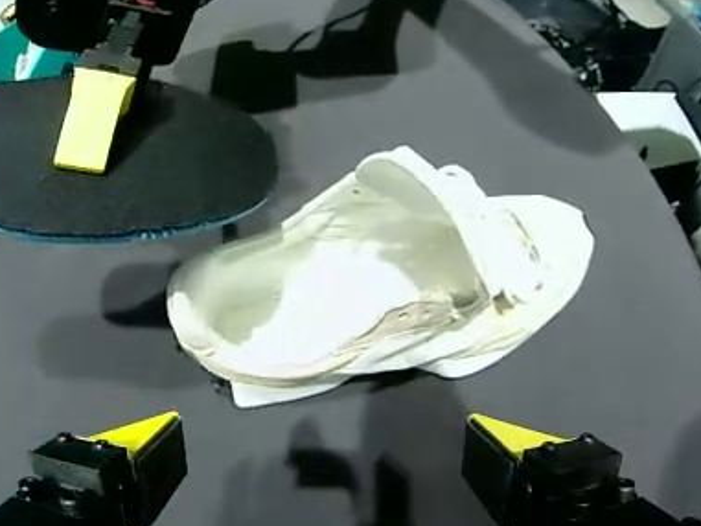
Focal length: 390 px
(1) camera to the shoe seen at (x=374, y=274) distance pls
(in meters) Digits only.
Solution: 0.244
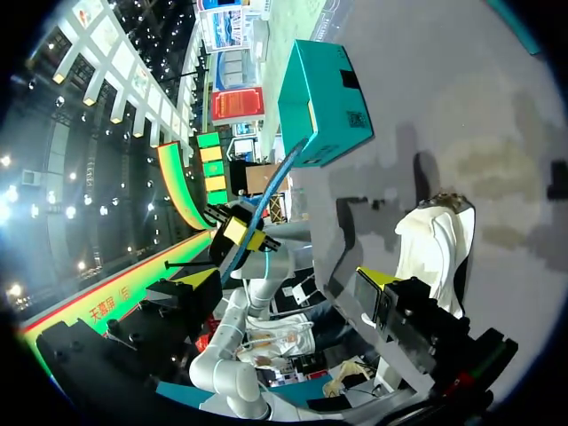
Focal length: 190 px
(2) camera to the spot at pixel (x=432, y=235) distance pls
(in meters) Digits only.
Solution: 0.164
